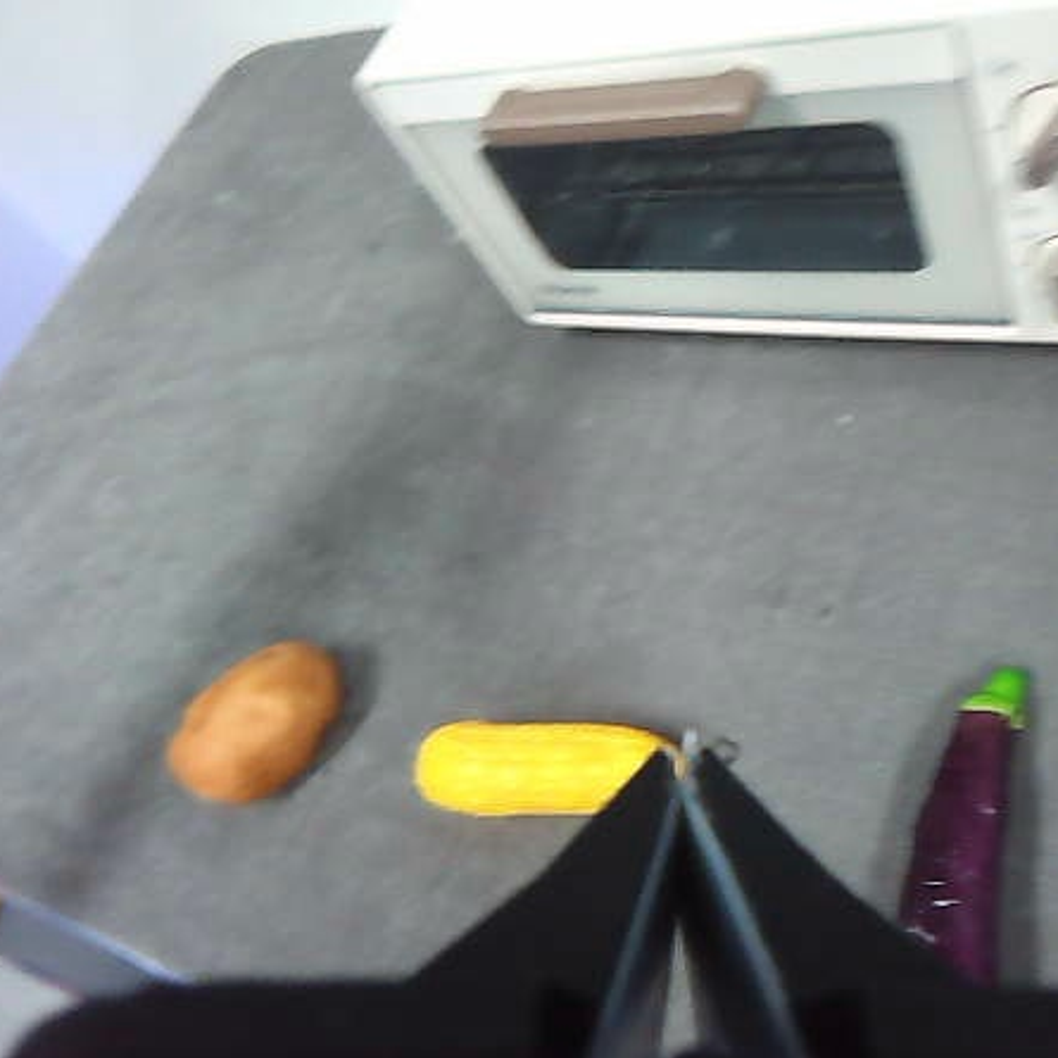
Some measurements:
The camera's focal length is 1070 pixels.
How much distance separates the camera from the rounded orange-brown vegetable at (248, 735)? 54.1cm.
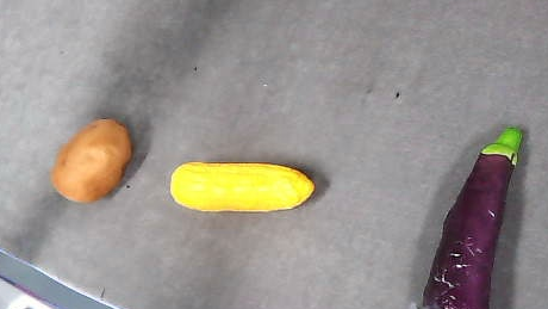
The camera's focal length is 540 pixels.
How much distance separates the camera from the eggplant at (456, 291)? 34.2cm.
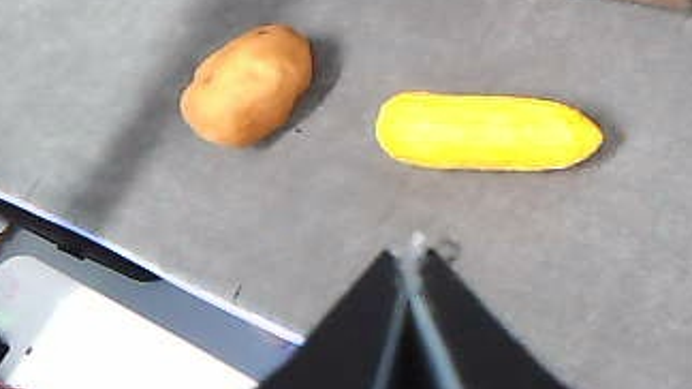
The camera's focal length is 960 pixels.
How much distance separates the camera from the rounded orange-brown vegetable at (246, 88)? 60.9cm.
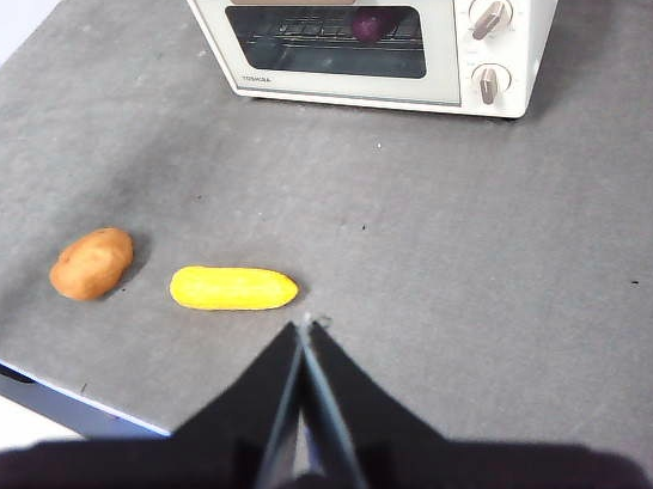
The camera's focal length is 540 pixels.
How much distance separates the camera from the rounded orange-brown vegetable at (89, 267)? 57.8cm.
